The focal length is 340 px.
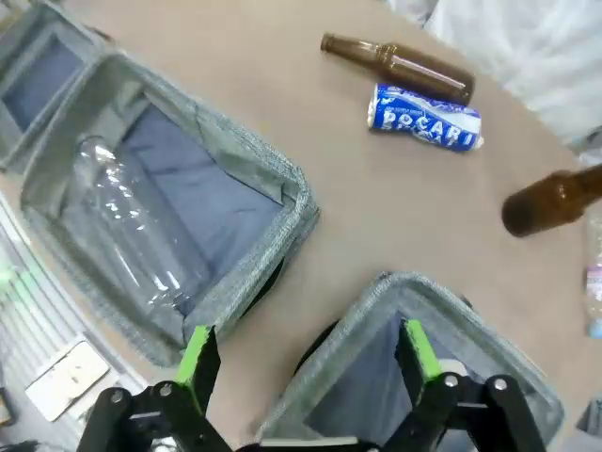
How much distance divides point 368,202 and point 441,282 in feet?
0.398

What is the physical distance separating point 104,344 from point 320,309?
1.320ft

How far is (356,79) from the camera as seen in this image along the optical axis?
39.7cm

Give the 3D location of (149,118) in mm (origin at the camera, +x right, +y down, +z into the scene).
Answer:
(-198, -150, 394)

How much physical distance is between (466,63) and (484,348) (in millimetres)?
378

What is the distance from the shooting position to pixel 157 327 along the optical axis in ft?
1.089

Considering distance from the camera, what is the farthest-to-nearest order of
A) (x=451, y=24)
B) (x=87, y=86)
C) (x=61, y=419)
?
(x=61, y=419) > (x=451, y=24) > (x=87, y=86)

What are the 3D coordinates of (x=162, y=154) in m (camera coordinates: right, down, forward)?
(-0.171, -0.097, 0.386)

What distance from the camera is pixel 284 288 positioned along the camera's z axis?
0.358 meters

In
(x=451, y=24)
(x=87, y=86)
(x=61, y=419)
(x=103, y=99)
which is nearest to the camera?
(x=87, y=86)

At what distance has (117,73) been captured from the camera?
0.323 metres

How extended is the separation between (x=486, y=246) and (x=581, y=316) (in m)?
0.192

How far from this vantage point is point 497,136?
378 mm

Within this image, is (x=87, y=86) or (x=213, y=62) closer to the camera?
(x=87, y=86)

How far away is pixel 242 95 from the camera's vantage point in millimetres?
401

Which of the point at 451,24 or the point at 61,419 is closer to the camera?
the point at 451,24

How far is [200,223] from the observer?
372 mm

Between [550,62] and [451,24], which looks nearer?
[550,62]

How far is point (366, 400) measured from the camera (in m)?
0.331

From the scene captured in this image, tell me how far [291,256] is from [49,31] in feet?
2.008

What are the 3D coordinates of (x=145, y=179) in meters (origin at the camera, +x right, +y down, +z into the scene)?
(-0.190, -0.066, 0.380)

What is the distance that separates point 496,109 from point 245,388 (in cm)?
47.0

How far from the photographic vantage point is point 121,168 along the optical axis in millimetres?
380
